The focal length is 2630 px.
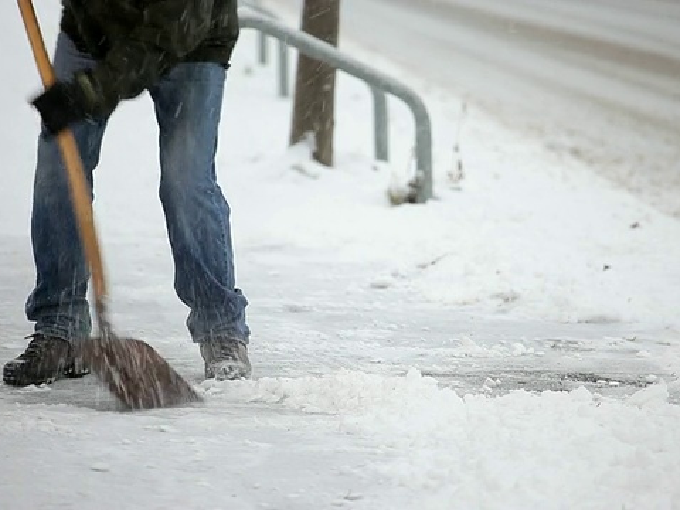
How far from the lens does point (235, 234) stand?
14.2 m

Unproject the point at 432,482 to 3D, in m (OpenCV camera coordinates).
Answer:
(0.20, 0.50, 5.75)

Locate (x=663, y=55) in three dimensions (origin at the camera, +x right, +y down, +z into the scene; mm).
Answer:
(3922, -2412, 31856)

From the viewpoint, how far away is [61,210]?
7836 millimetres

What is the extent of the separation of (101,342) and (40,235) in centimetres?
73

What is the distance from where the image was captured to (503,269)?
39.9ft

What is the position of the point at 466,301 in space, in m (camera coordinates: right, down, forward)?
(0.54, 0.20, 11.22)

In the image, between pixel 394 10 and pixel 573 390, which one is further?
pixel 394 10

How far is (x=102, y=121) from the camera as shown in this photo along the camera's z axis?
7.89 metres

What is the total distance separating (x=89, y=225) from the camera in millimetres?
7625

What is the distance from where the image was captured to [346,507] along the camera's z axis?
5539 mm

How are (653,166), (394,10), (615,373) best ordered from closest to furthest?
(615,373) → (653,166) → (394,10)

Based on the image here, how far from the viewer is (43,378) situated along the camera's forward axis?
25.1 ft

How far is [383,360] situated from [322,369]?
0.42 meters

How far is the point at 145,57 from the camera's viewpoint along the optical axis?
743 cm

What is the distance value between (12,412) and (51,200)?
1.17 meters

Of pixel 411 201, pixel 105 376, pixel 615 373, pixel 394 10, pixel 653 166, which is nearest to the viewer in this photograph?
pixel 105 376

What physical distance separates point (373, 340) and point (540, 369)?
3.46ft

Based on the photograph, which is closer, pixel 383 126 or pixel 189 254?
pixel 189 254

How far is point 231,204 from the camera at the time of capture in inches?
610

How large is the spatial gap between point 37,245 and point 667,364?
231 cm

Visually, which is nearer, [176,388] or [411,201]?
[176,388]

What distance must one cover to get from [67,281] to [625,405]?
73.4 inches
